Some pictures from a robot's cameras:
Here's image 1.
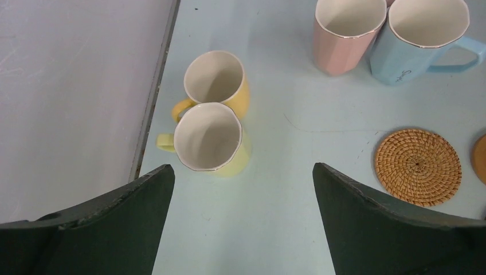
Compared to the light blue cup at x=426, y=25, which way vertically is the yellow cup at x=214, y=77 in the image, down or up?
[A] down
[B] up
[A]
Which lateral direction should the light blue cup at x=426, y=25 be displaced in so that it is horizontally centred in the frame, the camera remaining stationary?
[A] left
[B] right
[A]
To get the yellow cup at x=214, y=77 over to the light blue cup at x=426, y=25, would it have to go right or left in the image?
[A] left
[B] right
[B]
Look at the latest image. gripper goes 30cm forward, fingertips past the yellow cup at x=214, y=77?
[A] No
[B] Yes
[B]
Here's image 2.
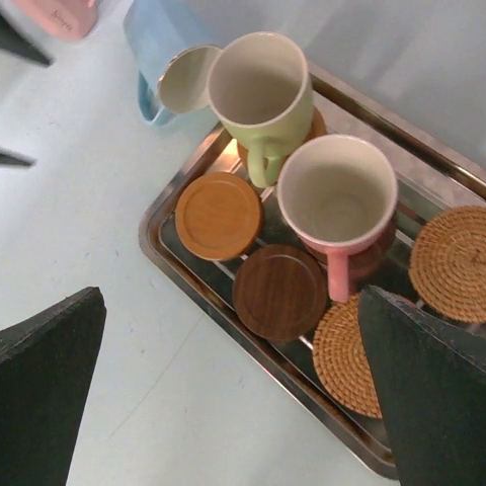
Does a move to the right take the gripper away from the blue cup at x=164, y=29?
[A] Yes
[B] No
[A]
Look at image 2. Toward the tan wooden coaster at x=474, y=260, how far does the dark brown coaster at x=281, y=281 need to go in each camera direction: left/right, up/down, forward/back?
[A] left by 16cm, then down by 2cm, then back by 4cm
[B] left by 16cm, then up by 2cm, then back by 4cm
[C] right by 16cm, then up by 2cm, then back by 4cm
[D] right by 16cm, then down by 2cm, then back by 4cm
[C]
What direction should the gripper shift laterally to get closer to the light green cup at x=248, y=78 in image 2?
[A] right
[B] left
[A]
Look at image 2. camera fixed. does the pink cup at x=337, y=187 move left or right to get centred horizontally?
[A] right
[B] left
[B]
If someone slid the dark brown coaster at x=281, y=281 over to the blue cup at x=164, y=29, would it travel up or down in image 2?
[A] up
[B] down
[A]
